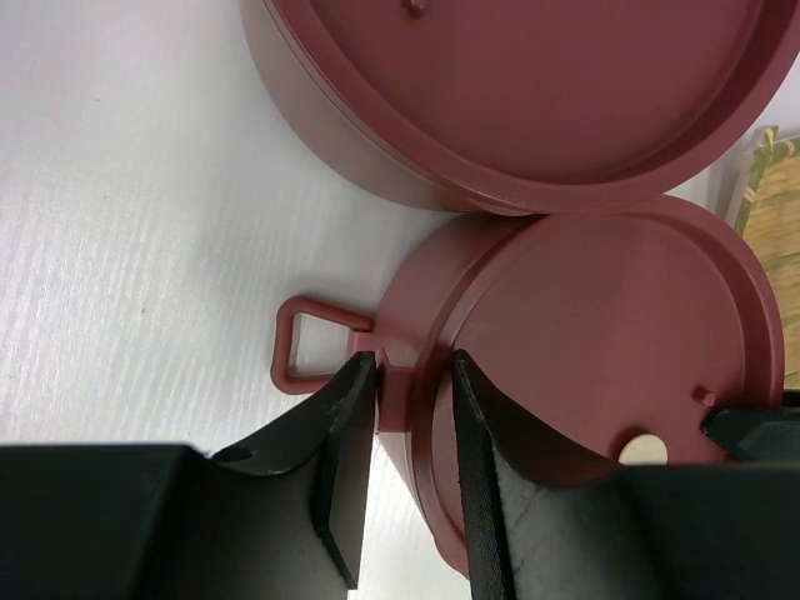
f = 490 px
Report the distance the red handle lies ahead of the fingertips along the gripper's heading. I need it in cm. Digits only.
1.3
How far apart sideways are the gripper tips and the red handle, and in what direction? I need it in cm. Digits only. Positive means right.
-4.6
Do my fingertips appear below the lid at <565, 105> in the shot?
yes
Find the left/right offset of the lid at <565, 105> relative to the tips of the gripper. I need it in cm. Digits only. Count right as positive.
3.7
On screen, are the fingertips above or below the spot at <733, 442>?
above
